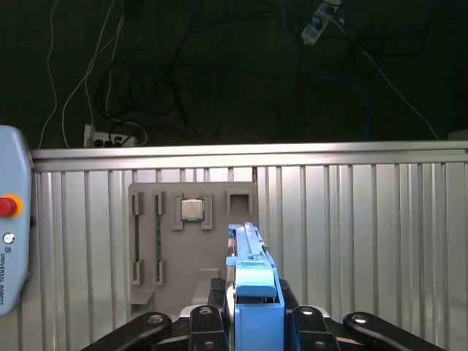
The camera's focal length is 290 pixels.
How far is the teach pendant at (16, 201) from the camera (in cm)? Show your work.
Actual size: about 27.3 cm
Endpoints: (16, 129), (16, 303)
Apparent size = 303 - 129 = 174 px
Distance = focal length * actual size / apparent size = 290 * 27.3 / 174 = 45.5 cm
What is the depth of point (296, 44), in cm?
130.6
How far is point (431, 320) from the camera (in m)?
0.484
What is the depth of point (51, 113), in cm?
131.7
